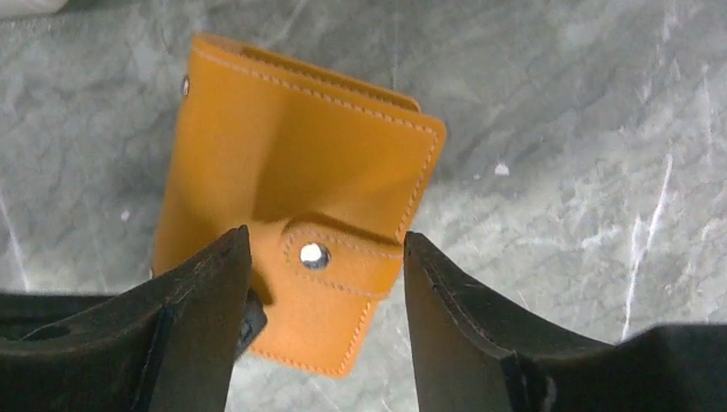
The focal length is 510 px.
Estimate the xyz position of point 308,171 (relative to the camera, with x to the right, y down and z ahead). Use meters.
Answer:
(-0.016, -0.010, 0.150)

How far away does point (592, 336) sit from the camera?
0.625 feet

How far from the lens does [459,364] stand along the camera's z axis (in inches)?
3.02

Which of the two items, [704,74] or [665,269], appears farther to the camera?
[665,269]

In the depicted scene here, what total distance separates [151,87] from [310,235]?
7.3 cm

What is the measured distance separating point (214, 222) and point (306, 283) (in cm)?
3.6

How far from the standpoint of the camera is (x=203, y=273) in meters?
0.106

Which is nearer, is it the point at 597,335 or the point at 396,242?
the point at 396,242

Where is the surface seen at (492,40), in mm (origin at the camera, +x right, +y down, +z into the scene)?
(38, -50, 151)

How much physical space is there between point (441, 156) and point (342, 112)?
4.1cm

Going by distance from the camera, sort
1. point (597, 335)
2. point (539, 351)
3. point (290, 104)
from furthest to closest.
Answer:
point (597, 335)
point (290, 104)
point (539, 351)

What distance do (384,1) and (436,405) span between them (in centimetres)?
11.1

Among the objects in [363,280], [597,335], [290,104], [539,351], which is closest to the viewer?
[539,351]

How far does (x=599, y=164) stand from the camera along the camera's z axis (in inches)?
6.45

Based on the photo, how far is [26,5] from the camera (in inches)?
5.18

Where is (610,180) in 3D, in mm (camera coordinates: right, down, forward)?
(79, -8, 166)

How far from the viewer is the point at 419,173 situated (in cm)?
14.9

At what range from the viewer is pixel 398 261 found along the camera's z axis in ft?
0.529

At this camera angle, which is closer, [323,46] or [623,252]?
[323,46]

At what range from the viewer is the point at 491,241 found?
17.8 centimetres

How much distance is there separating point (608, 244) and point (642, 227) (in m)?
0.012

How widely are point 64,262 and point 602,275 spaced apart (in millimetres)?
200

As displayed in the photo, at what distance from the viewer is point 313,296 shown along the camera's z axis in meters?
0.170
